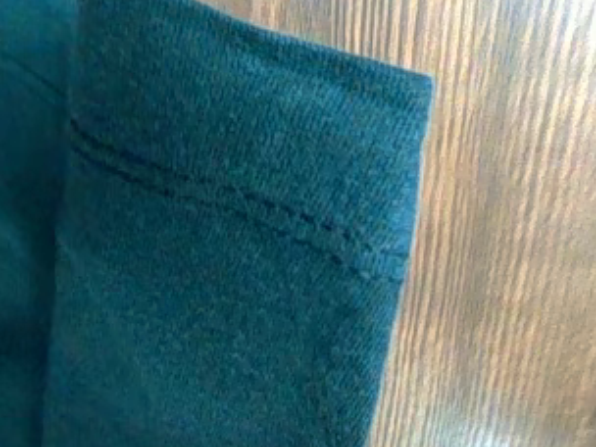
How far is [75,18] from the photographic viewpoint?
0.508 ft

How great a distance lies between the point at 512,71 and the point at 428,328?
0.07 m

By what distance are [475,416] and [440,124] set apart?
0.09 meters

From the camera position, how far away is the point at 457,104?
0.15 metres

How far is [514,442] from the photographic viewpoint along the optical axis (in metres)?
0.19

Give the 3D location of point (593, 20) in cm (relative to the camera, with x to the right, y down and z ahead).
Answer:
(6.7, -4.6, 14.2)

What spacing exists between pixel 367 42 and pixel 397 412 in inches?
4.32

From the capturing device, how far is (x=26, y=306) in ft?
0.62

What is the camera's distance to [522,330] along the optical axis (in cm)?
17.5

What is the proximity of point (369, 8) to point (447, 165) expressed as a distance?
0.04 meters

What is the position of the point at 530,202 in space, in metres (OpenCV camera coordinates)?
(0.060, -0.005, 0.160)

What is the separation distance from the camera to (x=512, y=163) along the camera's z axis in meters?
0.16

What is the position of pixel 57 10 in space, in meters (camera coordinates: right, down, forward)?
(-0.055, -0.049, 0.156)

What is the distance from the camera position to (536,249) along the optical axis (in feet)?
0.54

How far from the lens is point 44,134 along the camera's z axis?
0.555 ft

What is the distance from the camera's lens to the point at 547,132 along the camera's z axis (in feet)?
0.50

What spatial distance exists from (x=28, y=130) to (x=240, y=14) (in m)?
0.06
